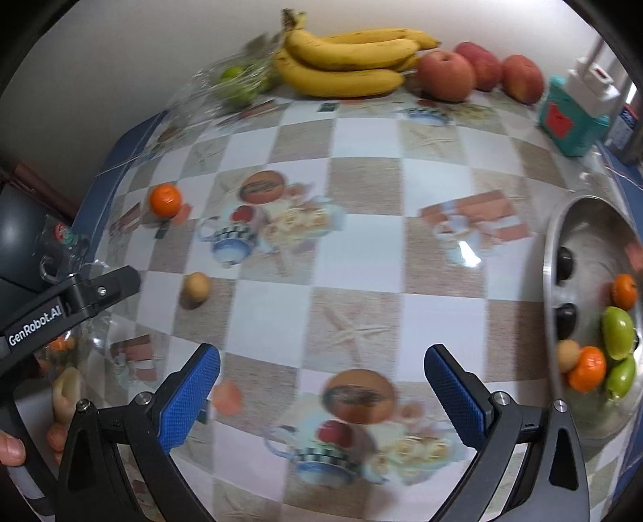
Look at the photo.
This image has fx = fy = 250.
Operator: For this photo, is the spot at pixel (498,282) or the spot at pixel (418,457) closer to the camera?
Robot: The nearer to the camera, of the spot at pixel (498,282) and the spot at pixel (418,457), is the spot at pixel (418,457).
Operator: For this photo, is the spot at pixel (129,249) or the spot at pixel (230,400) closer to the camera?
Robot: The nearer to the camera, of the spot at pixel (129,249) and the spot at pixel (230,400), is the spot at pixel (230,400).
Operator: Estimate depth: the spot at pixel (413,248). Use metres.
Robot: Looking through the camera, the spot at pixel (413,248) is about 0.174m away.
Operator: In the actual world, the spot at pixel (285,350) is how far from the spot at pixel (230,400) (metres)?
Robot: Taking depth into account, the spot at pixel (285,350) and the spot at pixel (230,400) are 0.064m apart.
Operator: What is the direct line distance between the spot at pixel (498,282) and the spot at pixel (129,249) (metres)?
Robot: The vector from the spot at pixel (498,282) to the spot at pixel (129,249) has a length of 0.406m.
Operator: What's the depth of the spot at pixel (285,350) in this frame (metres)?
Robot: The depth of the spot at pixel (285,350) is 0.174m.
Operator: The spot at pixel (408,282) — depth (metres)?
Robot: In camera coordinates, the spot at pixel (408,282) has a depth of 0.168m.
